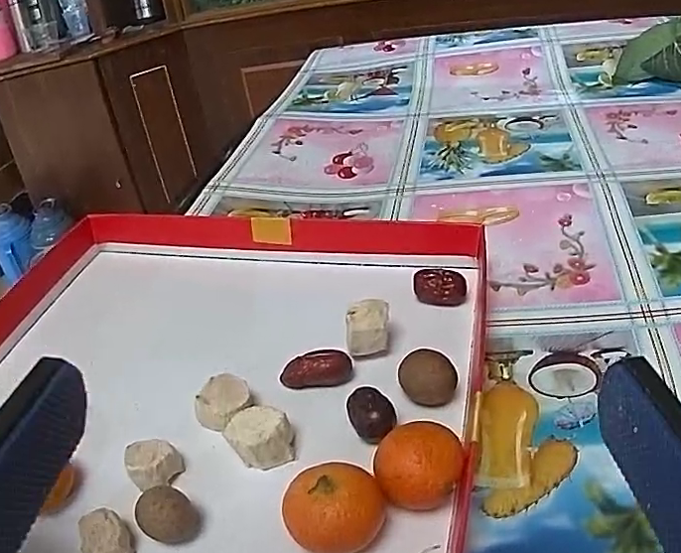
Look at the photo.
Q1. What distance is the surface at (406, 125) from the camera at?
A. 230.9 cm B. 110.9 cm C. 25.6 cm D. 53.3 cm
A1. D

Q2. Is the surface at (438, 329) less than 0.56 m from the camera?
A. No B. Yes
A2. B

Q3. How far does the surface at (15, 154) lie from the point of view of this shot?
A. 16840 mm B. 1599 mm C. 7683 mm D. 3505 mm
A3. B

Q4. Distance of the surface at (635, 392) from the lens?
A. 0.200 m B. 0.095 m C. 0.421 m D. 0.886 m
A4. B

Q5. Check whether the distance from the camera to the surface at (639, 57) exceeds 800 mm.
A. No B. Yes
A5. A

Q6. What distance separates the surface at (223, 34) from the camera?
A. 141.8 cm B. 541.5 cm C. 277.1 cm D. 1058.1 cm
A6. A

